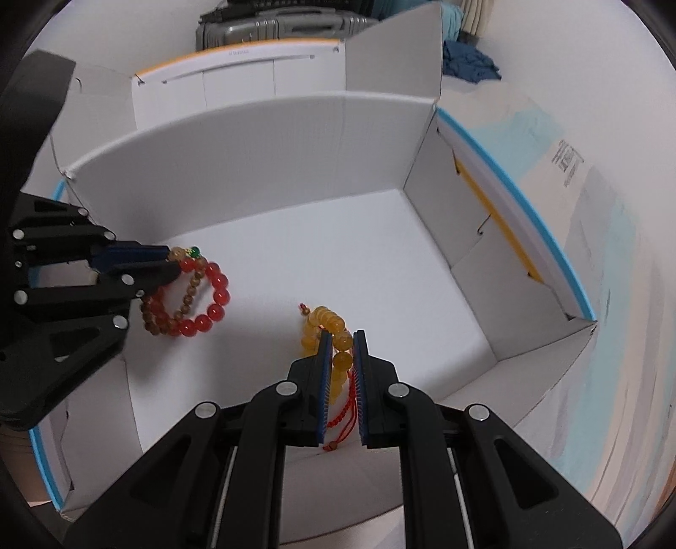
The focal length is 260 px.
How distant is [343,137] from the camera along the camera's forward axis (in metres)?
0.203

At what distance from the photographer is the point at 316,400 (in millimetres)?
72

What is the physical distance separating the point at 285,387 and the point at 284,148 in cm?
18.5

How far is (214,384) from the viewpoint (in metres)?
0.167

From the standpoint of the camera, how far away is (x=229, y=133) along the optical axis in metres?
0.158

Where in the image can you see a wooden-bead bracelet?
[169,311]

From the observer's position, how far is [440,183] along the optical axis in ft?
0.747

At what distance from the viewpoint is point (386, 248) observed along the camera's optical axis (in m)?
0.249

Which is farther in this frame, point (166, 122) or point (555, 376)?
point (166, 122)

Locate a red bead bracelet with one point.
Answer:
(203, 296)

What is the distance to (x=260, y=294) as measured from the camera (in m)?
0.207

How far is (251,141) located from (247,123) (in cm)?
1.7

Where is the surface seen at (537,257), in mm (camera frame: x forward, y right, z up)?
(149, 138, 12)

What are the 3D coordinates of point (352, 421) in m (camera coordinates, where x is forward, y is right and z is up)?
(0.171, 0.005, -0.108)

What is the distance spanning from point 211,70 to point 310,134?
256 mm

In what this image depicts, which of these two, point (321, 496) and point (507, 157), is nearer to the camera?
point (321, 496)

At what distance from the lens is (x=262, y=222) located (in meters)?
0.241

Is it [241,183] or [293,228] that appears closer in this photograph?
[241,183]

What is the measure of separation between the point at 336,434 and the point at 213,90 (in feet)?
1.453
